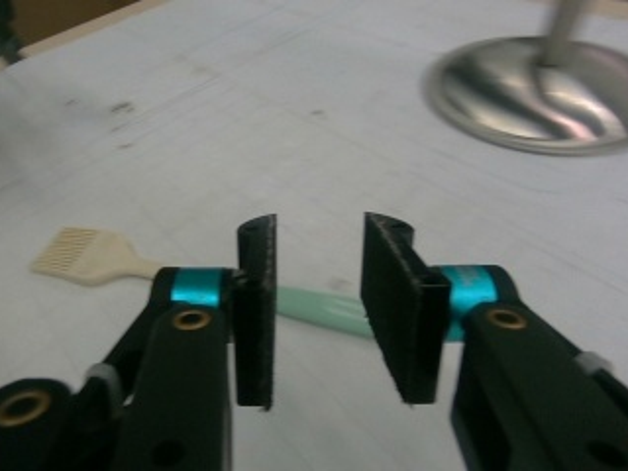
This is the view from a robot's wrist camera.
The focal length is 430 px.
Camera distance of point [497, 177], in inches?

9.6

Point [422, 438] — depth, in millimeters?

155

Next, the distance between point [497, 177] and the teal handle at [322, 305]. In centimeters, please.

12.8

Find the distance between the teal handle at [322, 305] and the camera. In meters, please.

0.187

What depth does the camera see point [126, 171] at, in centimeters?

27.0

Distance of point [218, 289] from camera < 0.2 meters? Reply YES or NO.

YES

